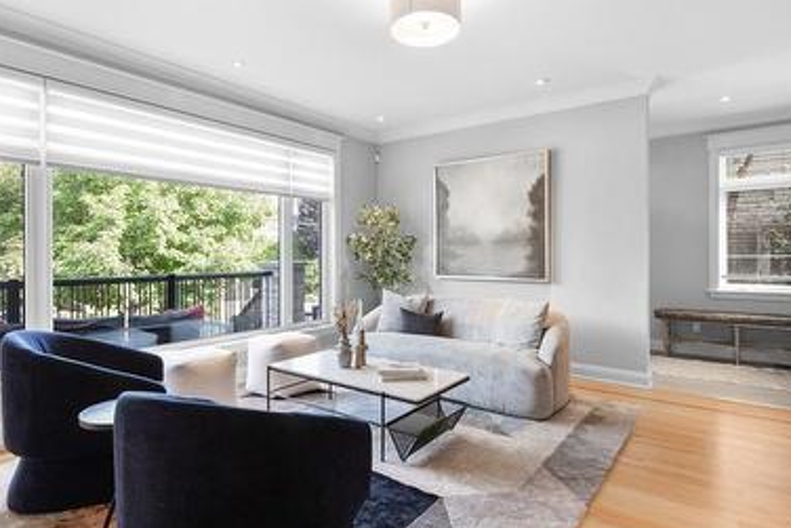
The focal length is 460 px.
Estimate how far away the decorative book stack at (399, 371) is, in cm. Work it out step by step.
Edge pixels: (376, 372), (426, 371)
True size ~ 31.4 cm
Apparent size = sqrt((426 - 376)**2 + (372 - 371)**2) = 50 px
Distance = focal length * true size / apparent size = 460 * 31.4 / 50 = 288.9 cm
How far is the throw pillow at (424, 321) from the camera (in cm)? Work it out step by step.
Edge pixels: (401, 319), (441, 324)
True size ~ 37.2 cm
Apparent size = sqrt((441 - 401)**2 + (324 - 319)**2) = 40 px
Distance = focal length * true size / apparent size = 460 * 37.2 / 40 = 427.8 cm
